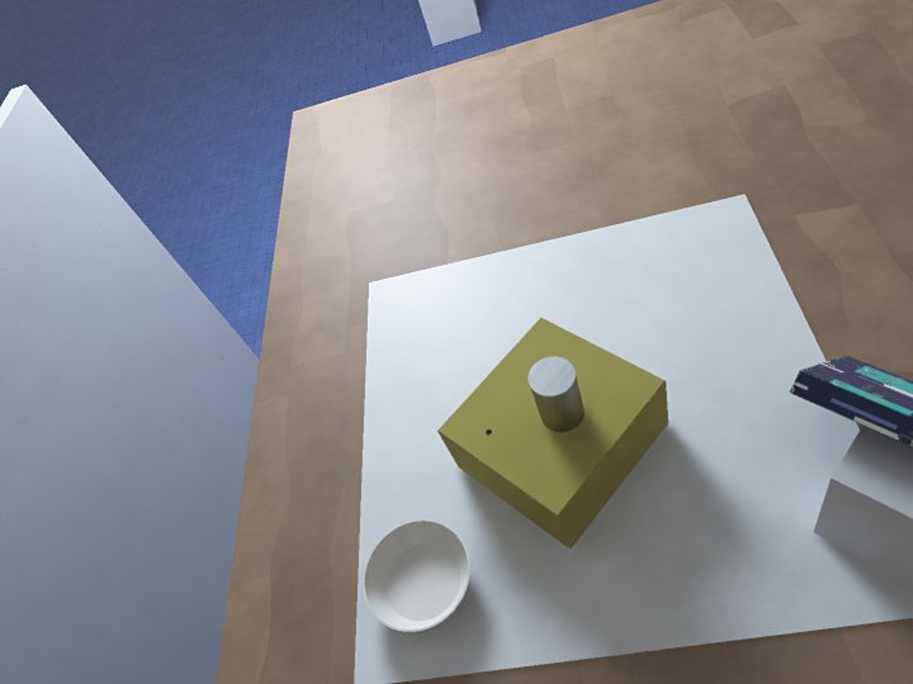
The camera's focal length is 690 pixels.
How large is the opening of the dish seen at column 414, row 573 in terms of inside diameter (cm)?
7 cm.
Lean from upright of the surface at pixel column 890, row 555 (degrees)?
0°.
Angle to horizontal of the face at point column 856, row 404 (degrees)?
43°.
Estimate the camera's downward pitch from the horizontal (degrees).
49°.
